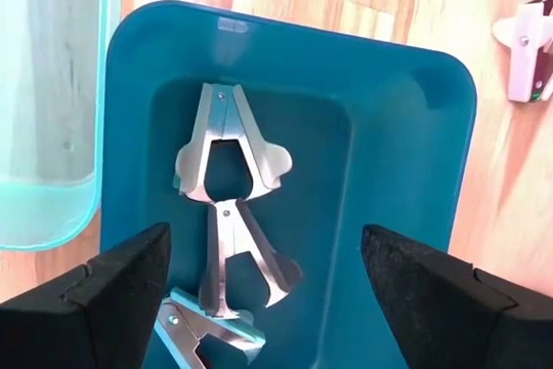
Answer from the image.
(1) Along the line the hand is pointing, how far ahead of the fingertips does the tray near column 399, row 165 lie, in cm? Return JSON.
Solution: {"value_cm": 5.1}
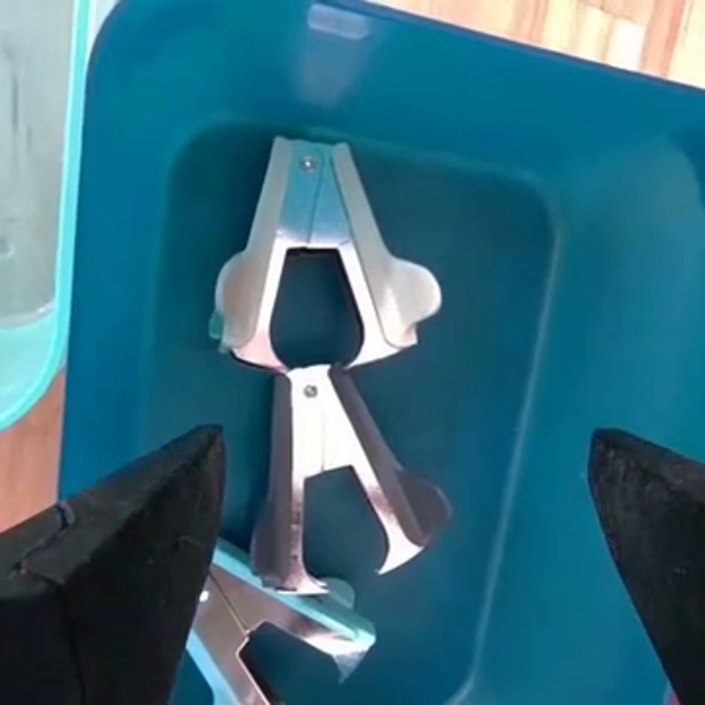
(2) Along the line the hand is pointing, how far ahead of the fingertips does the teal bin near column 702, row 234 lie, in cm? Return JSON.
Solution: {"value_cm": 4.2}
